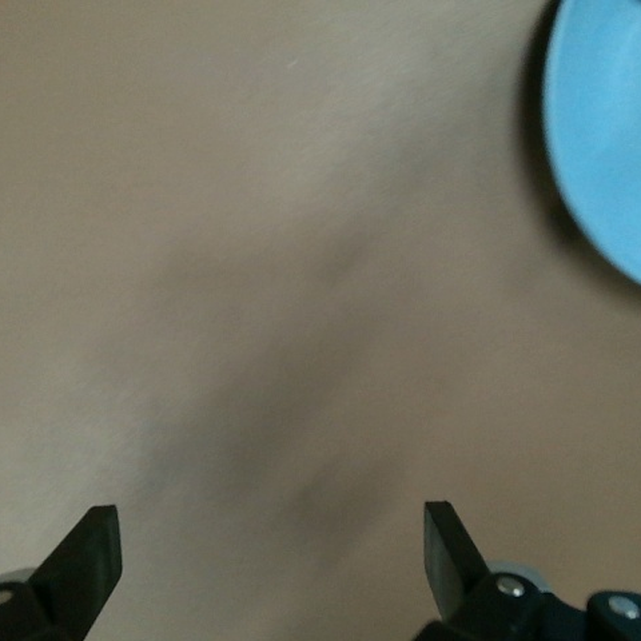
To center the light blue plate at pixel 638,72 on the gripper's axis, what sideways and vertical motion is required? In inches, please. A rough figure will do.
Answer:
Aligning the claw with the light blue plate at pixel 638,72 in the end effector's frame takes 6 in to the right and 6 in up.
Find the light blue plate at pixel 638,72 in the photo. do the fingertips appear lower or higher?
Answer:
The fingertips are lower in the photo.
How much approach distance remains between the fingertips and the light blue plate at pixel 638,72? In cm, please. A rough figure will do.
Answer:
The light blue plate at pixel 638,72 is 8 cm ahead.
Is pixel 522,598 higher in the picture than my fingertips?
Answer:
No.
